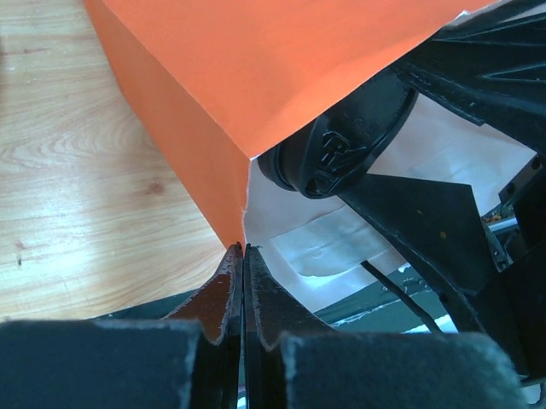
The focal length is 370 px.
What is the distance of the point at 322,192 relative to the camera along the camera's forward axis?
18.8cm

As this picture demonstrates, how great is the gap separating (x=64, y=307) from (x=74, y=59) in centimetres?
23.1

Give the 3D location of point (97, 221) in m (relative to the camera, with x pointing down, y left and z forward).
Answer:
(0.016, 0.167, 0.340)

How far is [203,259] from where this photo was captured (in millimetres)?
391

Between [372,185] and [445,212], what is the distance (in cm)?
3.8

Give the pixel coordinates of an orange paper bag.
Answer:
[219, 68]

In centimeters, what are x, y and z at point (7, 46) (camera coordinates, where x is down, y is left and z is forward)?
(-13.1, 21.9, 28.7)

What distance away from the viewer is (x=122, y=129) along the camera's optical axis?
0.335 m

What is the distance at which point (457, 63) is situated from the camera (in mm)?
130

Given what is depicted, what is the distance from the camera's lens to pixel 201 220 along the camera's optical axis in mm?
384

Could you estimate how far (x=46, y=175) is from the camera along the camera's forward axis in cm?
31.5

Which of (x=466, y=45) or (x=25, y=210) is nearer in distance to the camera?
(x=466, y=45)

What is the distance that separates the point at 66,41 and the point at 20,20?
0.036 metres

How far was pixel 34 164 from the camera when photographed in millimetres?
309

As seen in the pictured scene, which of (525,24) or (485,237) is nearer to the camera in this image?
(525,24)

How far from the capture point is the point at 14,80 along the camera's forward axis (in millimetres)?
293

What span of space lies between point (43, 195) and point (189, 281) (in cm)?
16.5

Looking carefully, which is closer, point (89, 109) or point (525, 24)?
point (525, 24)
